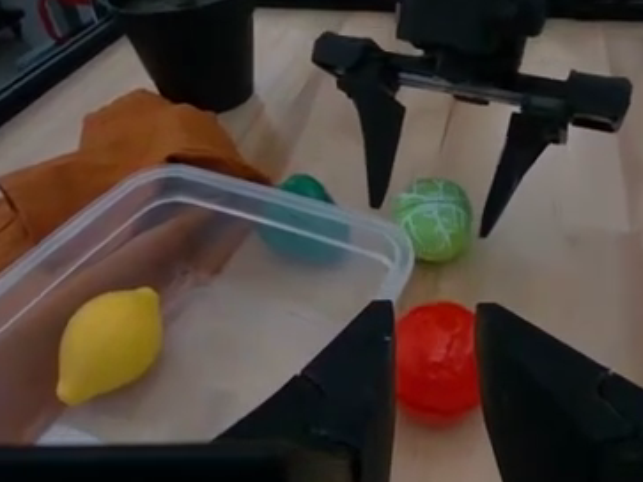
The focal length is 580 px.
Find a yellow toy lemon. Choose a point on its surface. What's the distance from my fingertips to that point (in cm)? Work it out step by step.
Where the fingertips would meet: at (437, 334), depth: about 11.0 cm
Yellow toy lemon: at (110, 337), depth: about 26.8 cm
Ahead = object depth - fingertip depth = 26.8 - 11.0 = 15.8 cm
Right of the fingertips: about -13.9 cm
Down from the fingertips: about 2.9 cm
Distance = sqrt(ahead^2 + right^2 + down^2) = sqrt(15.8^2 + (-13.9)^2 + 2.9^2) = 21.2 cm
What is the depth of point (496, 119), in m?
0.475
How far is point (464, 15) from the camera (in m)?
0.272
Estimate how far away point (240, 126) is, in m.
0.484
